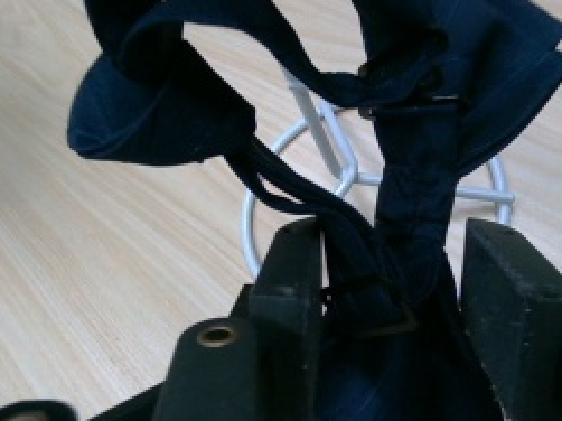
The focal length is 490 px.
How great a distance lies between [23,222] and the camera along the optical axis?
1.079ft

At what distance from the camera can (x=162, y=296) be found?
0.873 ft

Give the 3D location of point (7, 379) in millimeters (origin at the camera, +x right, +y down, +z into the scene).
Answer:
(-143, 90, 277)

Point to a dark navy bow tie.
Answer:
(415,128)

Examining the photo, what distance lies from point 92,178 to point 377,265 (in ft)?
0.872

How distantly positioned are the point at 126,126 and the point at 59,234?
0.257 m

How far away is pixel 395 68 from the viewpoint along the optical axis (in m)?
0.088

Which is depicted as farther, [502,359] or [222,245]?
[222,245]

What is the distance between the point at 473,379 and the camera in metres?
0.095

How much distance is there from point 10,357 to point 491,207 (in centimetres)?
26.6

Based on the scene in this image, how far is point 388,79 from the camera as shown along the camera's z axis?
0.088 m

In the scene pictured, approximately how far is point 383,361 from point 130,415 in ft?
0.174

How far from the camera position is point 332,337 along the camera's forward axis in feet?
0.342

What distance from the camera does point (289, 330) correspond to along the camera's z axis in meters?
0.073

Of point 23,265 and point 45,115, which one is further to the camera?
point 45,115

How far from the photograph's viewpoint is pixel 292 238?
9.7 cm

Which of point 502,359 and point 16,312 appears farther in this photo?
point 16,312

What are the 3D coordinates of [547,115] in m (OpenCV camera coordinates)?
(0.137, -0.049, 0.235)
